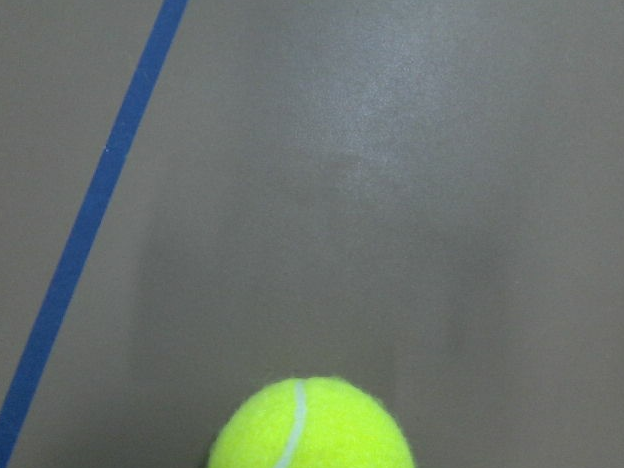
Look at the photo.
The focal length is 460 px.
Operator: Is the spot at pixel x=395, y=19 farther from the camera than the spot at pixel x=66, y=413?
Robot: Yep
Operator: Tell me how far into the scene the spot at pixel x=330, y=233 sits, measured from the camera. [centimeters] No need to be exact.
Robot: ~20 centimeters
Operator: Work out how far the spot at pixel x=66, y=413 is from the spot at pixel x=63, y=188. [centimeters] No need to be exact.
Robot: ~9 centimeters
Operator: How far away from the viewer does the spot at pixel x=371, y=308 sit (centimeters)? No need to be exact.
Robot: ~20 centimeters
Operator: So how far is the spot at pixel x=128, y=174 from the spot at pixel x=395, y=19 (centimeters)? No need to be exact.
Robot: ~14 centimeters
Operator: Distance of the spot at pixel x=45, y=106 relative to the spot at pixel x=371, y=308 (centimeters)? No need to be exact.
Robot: ~17 centimeters
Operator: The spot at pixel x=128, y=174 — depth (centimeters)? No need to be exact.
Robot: ~20 centimeters
